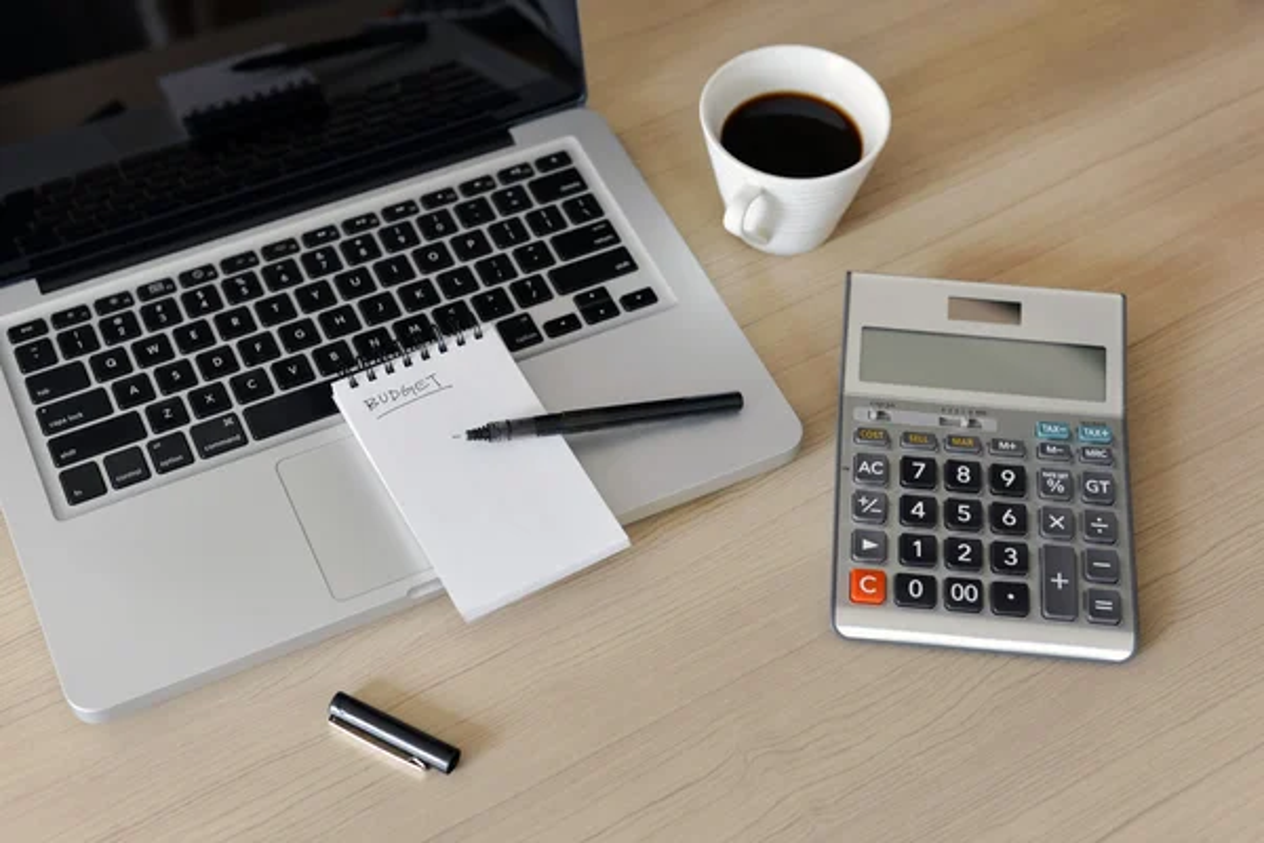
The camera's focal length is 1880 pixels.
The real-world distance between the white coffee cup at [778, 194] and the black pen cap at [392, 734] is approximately 28.2 cm.
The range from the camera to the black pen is 77.9 cm.
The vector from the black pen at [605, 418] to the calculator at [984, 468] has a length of 15.7 cm.
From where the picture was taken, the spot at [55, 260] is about 82.3 cm away.
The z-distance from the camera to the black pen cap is 72.6 cm.
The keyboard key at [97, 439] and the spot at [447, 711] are 18.8 cm apart.
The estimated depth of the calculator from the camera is 76.8 cm.
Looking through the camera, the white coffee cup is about 81.2 cm away.
